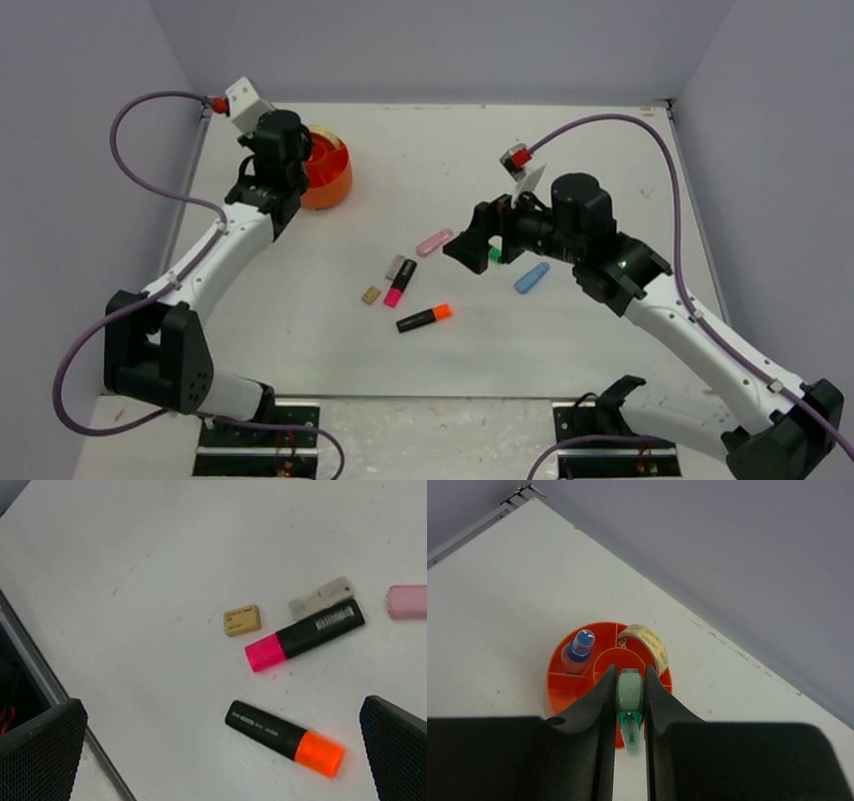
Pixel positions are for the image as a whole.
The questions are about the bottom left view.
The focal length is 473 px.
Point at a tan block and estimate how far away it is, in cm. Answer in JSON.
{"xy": [242, 622], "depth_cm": 43.4}
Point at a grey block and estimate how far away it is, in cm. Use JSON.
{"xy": [318, 597], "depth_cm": 40.9}
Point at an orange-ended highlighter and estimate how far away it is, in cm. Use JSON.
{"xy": [283, 738], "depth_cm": 38.1}
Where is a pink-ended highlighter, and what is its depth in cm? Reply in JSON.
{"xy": [303, 635], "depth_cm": 40.1}
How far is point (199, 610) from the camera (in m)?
0.472
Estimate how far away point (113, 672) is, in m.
0.498
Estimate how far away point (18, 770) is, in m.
0.102
